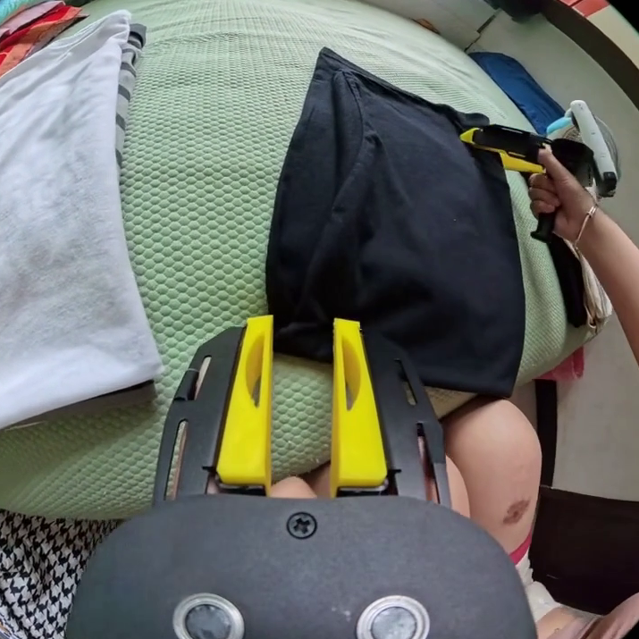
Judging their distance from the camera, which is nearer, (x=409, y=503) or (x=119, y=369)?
(x=409, y=503)

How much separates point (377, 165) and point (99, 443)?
1.062 feet

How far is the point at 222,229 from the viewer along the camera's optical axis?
161 millimetres

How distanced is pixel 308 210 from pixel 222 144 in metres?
0.091

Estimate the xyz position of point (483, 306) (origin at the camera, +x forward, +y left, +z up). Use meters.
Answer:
(0.231, -0.171, 0.015)

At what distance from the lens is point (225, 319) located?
15.6cm

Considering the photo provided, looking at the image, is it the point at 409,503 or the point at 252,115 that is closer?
the point at 409,503

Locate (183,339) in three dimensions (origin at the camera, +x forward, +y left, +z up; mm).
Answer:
(145, 86, -12)

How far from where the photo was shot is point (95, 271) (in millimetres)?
97

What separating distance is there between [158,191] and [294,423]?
193mm

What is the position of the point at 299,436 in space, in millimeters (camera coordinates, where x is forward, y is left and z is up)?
(170, 14, -85)

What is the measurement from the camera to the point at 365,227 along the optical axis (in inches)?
7.75

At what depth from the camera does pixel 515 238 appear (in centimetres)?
26.9

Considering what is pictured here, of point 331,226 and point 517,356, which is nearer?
point 331,226

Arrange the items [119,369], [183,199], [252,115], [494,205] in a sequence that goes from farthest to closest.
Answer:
[494,205]
[252,115]
[183,199]
[119,369]

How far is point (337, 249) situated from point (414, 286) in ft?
0.245

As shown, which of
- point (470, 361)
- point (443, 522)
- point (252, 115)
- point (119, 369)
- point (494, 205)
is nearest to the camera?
point (443, 522)

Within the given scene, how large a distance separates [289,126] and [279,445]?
10.55 inches

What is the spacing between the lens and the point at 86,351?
98 millimetres

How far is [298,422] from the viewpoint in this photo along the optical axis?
0.555 feet

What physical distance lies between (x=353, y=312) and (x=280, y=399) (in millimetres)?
81

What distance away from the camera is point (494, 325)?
23.3 cm

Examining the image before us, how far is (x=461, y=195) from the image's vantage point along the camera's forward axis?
10.14 inches
